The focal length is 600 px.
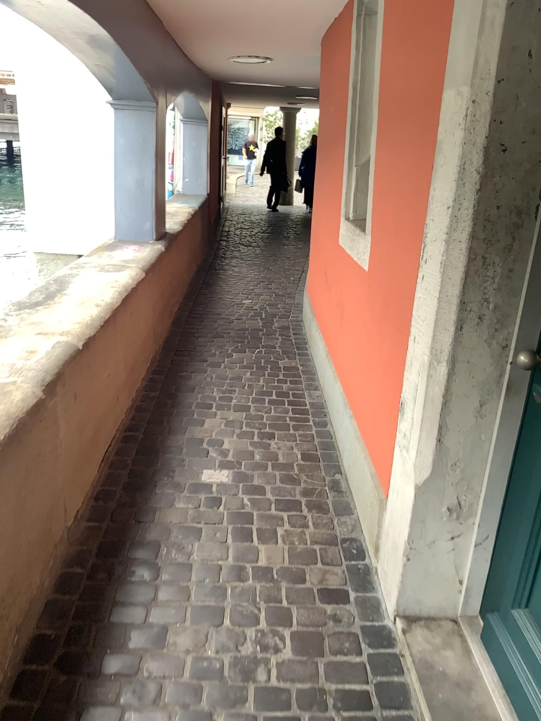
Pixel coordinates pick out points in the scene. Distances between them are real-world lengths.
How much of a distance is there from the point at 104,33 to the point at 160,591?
7.36 feet

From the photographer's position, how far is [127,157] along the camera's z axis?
3875 millimetres

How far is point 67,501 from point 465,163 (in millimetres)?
1546

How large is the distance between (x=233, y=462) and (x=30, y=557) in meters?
1.10

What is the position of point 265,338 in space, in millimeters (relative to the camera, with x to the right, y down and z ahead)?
(-32, -102, 4191)

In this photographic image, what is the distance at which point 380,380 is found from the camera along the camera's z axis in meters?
2.16

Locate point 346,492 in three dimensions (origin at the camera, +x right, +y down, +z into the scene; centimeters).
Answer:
(29, 54, 229)

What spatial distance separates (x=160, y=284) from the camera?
380 cm

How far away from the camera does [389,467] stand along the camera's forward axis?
2072 mm

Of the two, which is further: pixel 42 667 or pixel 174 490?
pixel 174 490

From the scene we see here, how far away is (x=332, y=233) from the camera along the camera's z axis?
3.50 metres

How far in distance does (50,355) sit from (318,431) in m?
1.36

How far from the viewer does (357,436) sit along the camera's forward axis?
2.31 m

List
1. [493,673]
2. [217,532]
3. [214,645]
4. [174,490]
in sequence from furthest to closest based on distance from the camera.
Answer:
[174,490], [217,532], [214,645], [493,673]

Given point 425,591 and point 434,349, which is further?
point 425,591

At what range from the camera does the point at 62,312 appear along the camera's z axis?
2404 mm

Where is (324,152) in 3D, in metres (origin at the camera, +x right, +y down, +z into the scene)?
(0.36, -1.31, 3.92)

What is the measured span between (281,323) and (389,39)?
2746mm

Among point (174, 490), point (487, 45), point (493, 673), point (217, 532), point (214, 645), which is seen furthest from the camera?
point (174, 490)

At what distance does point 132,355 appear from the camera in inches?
116

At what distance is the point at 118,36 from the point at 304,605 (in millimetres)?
2497

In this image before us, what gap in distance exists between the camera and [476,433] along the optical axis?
5.13ft

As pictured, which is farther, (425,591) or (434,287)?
(425,591)
